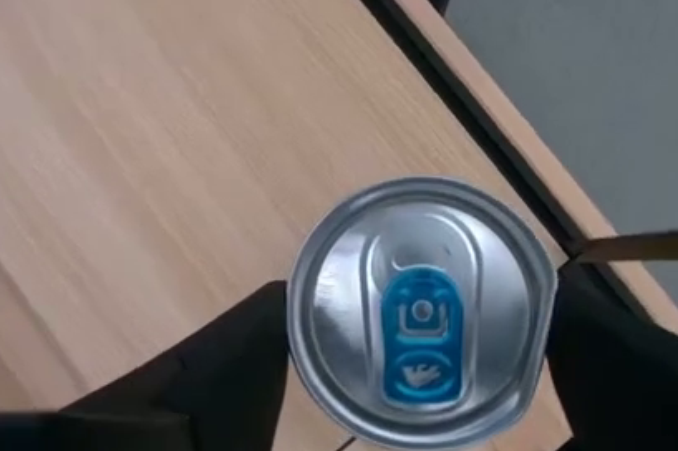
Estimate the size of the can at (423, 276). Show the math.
Actual size ~ 5.1 cm
Endpoints: (392, 448), (442, 178)
Size in pixels = sqrt((442 - 392)**2 + (448 - 178)**2) = 275 px
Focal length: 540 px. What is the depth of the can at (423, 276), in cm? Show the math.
Depth = focal length * actual size / size in pixels = 540 * 5.1 / 275 = 10.0 cm
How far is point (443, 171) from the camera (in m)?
0.247
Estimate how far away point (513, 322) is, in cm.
10.1
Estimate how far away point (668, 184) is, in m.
1.130
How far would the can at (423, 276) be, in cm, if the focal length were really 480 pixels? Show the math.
Depth = focal length * actual size / size in pixels = 480 * 5.1 / 275 = 8.9 cm
